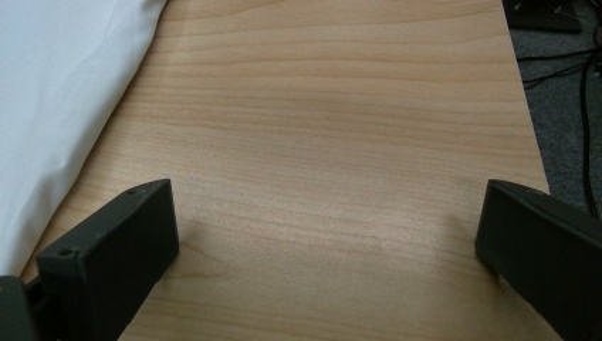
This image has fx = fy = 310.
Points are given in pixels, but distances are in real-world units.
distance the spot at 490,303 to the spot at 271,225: 7 cm
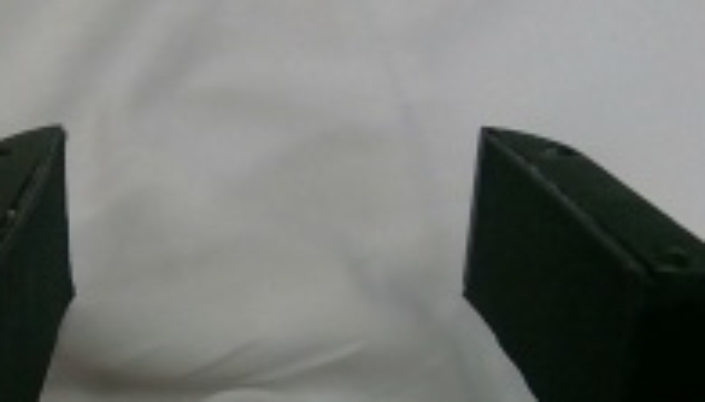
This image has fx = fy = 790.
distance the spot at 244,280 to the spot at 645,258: 6 cm
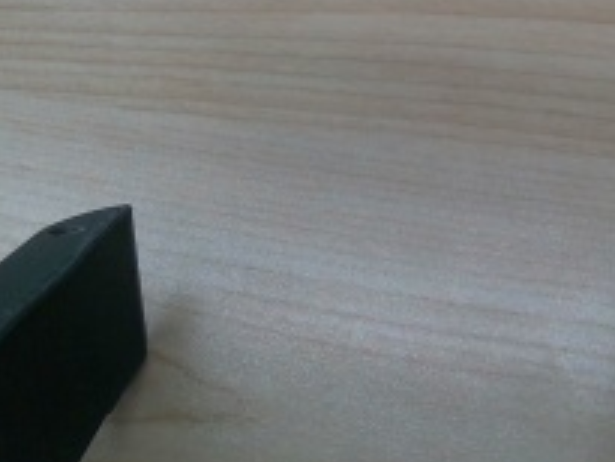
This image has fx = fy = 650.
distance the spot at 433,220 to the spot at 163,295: 5 cm
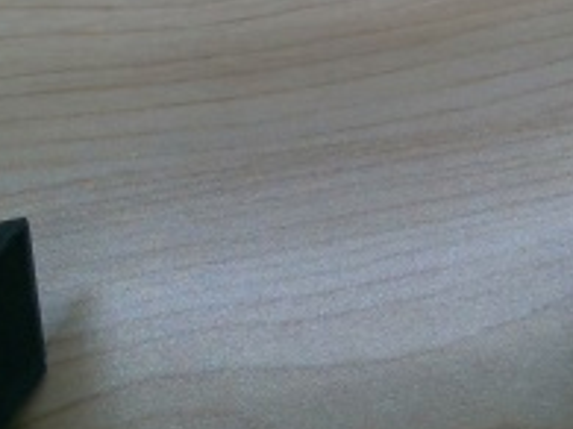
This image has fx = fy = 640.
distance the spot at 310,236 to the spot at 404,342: 2 cm
